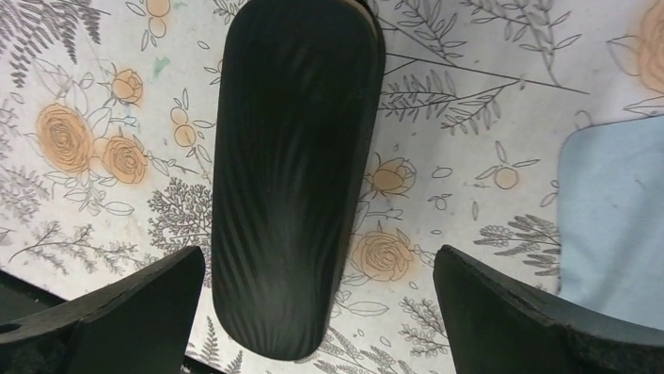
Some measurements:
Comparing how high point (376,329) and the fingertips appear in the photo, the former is lower.
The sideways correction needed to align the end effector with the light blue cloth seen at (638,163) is 12.1 cm to the right.
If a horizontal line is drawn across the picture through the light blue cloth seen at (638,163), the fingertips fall below it.
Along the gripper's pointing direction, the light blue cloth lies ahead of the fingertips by 2.7 cm.
